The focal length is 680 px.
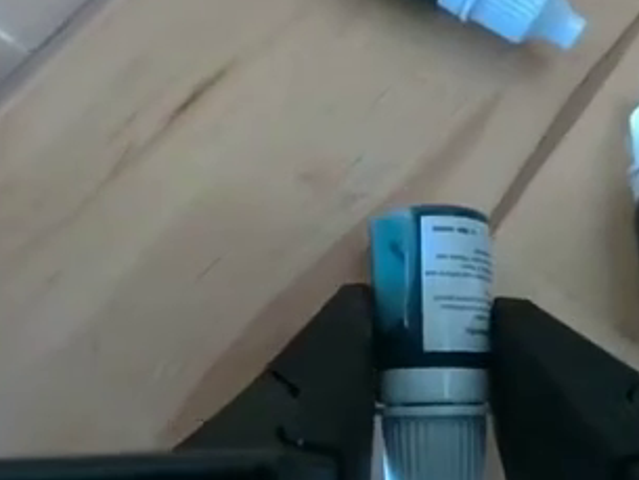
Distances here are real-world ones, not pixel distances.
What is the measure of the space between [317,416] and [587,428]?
28 millimetres

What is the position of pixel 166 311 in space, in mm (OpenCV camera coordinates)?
(-24, 11, 112)

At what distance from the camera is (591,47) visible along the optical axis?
125 mm

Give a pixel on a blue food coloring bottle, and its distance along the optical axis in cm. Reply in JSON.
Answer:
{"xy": [432, 298], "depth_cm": 9.6}

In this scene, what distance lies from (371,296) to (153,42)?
0.200ft

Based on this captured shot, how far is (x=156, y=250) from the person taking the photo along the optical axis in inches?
4.49

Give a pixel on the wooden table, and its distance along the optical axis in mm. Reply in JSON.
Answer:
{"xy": [120, 195], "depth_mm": 116}

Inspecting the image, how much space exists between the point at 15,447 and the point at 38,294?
0.023 m

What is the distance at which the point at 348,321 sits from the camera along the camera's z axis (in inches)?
3.57

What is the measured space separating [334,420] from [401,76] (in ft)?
0.246

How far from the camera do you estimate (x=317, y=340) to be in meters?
0.084

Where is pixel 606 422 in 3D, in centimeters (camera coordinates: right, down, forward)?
(2.8, 1.8, 6.6)

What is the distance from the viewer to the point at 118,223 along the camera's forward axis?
0.115 m

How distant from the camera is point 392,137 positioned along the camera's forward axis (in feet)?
0.393

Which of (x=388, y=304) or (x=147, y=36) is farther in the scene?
(x=147, y=36)

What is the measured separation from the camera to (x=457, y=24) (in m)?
0.125

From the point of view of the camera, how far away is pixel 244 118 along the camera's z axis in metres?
0.119
